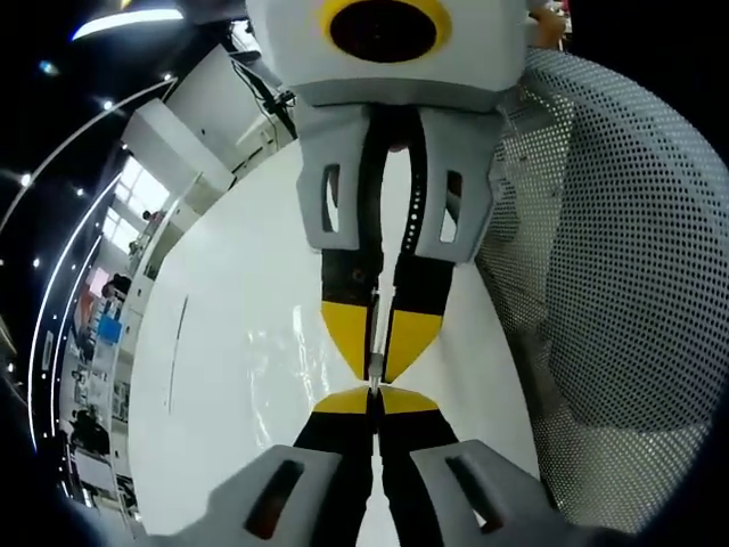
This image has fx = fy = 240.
From the lens, the surface at (183, 367) is about 34.6cm away.
Along the camera's viewing axis, the surface at (281, 214) is 41.8cm out.
The offset in depth of the surface at (306, 402) relative to the surface at (417, 179) is 10.4cm.
